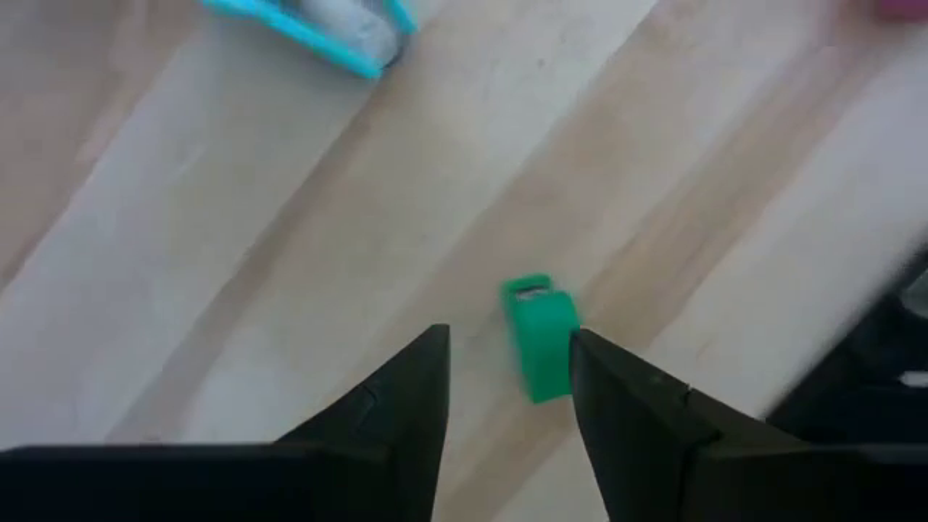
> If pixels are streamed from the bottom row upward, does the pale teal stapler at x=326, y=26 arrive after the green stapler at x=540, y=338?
Yes.
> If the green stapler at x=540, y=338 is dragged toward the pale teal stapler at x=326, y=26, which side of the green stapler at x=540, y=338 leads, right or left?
Left.
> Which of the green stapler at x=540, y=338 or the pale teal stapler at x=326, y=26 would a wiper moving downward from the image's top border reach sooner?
The pale teal stapler.
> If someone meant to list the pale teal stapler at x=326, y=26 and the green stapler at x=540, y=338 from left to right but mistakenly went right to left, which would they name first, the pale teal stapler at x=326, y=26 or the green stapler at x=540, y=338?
The green stapler.
